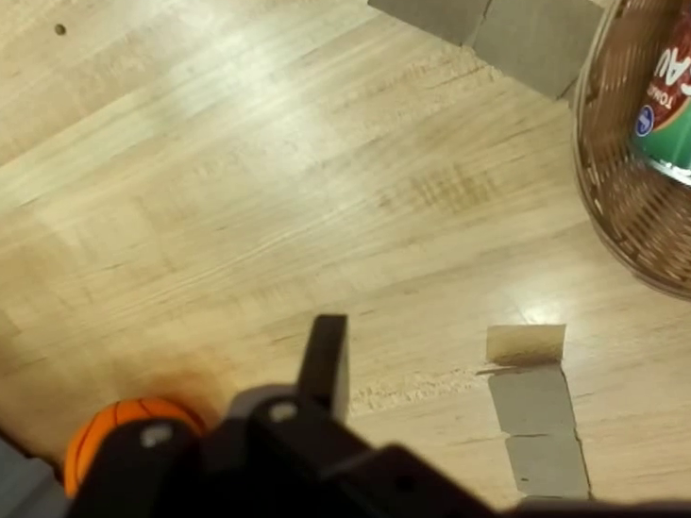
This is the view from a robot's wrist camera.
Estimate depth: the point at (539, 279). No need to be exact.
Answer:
36 cm
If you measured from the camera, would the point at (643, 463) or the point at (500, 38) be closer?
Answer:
the point at (500, 38)
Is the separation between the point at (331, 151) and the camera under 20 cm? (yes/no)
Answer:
no
